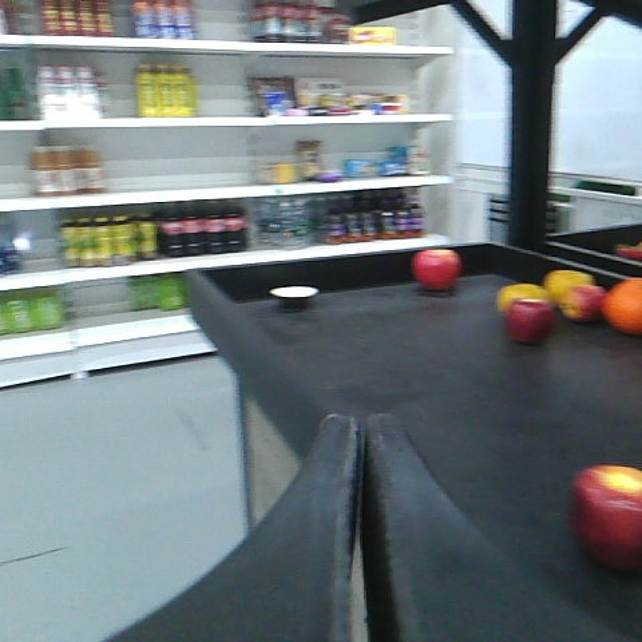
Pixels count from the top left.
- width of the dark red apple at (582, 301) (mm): 67
